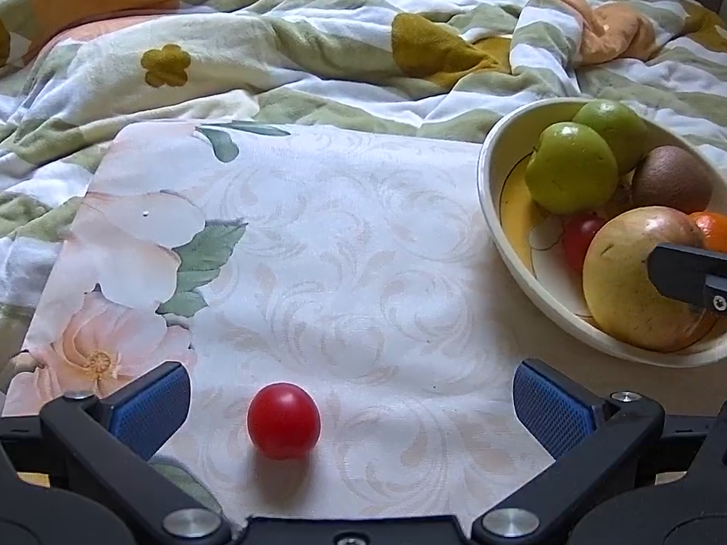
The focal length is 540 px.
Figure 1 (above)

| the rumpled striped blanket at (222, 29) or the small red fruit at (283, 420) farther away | the rumpled striped blanket |
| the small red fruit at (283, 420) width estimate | 30 millimetres |
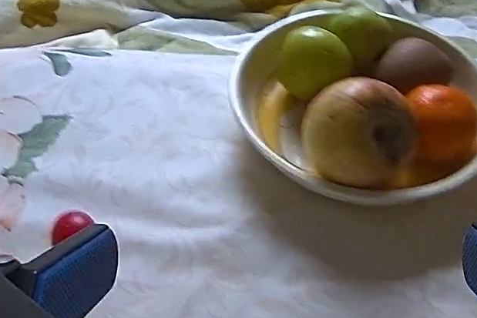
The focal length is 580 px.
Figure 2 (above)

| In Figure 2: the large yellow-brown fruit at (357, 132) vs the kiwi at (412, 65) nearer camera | the large yellow-brown fruit |
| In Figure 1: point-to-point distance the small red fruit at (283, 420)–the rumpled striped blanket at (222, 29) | 575 millimetres |
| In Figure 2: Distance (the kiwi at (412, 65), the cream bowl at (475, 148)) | 77 millimetres |
